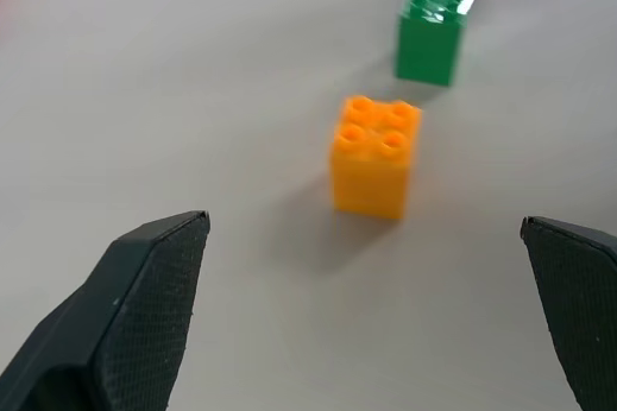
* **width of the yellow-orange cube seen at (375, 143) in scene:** 3.4 cm
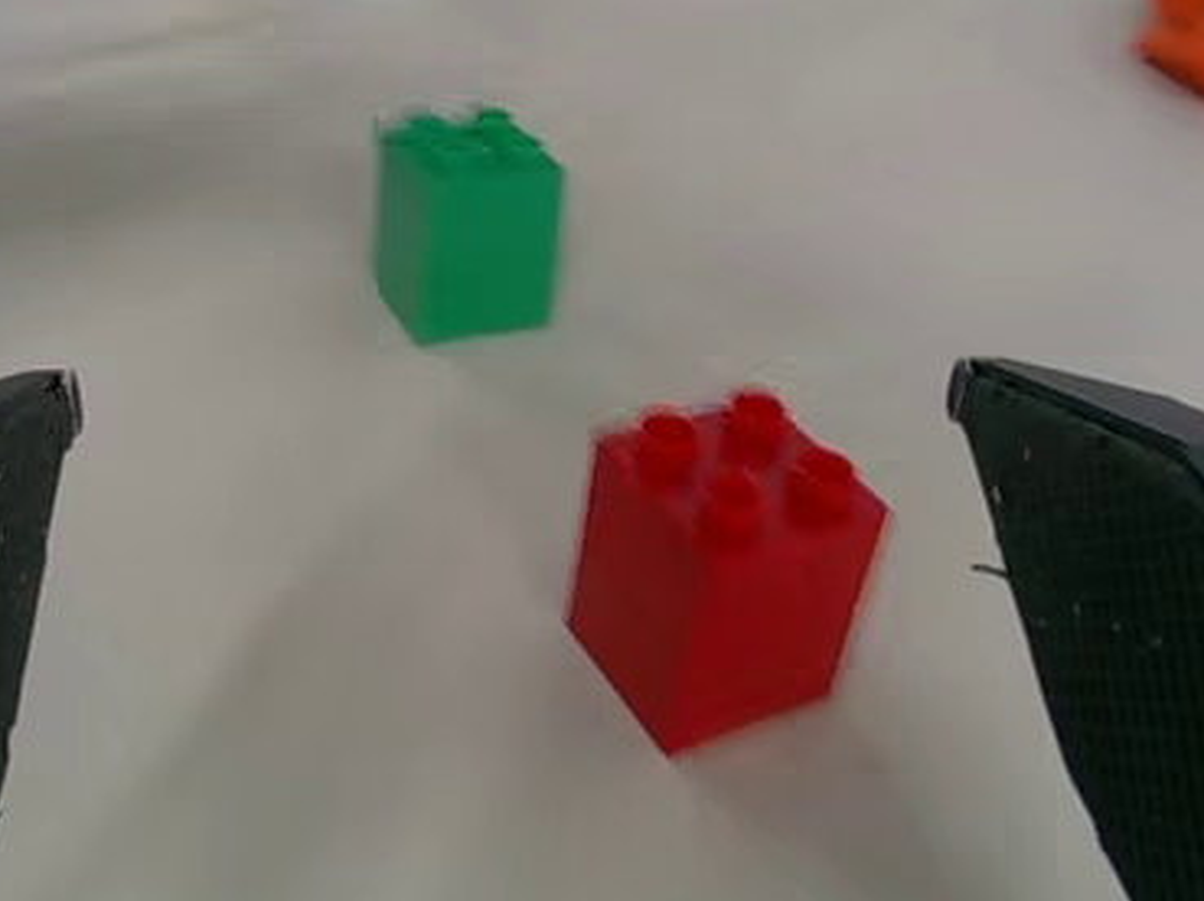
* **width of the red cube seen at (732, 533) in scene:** 5.0 cm
